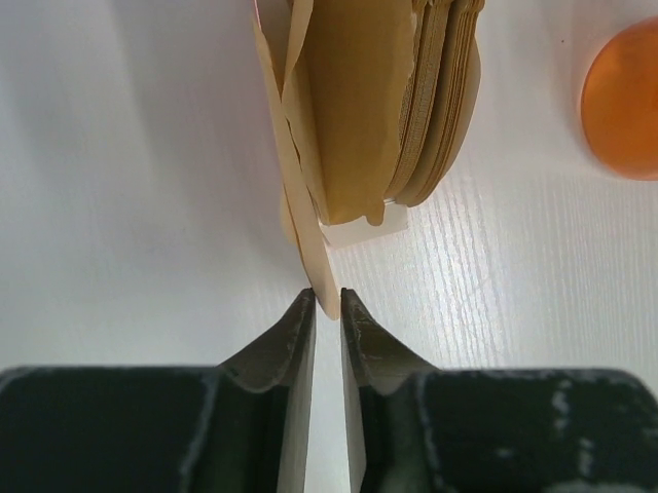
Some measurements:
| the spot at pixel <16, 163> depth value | 190 mm |
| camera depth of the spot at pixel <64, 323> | 202 mm |
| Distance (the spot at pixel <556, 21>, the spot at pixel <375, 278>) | 175 mm |
